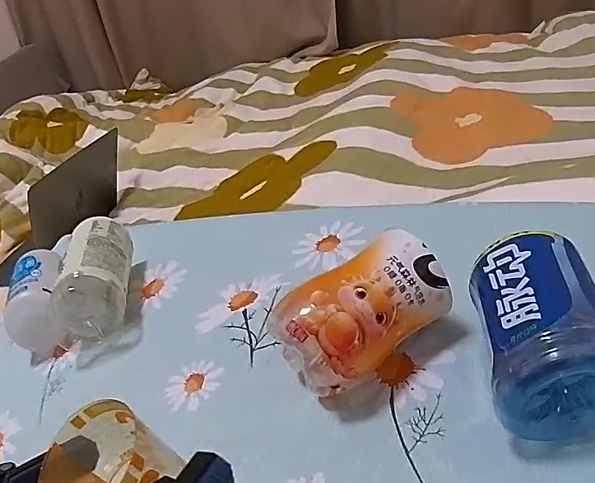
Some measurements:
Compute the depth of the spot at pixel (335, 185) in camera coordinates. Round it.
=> 76 centimetres
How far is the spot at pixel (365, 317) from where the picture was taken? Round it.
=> 24 centimetres
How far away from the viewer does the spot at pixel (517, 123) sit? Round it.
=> 81 centimetres
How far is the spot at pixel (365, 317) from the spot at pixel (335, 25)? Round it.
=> 130 centimetres
